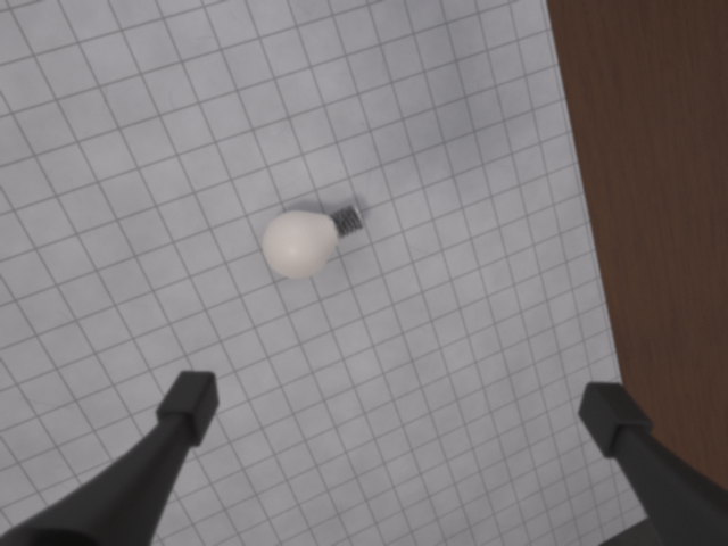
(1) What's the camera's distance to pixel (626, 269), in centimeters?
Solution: It's roughly 135.3 cm from the lens.
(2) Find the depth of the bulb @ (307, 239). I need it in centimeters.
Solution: Approximately 35.7 cm.
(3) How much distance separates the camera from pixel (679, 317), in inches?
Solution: Close to 56.8 in.
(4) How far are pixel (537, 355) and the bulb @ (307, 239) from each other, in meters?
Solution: About 0.312 m.
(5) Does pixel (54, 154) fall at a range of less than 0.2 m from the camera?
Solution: no
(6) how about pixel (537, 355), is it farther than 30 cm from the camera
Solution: yes
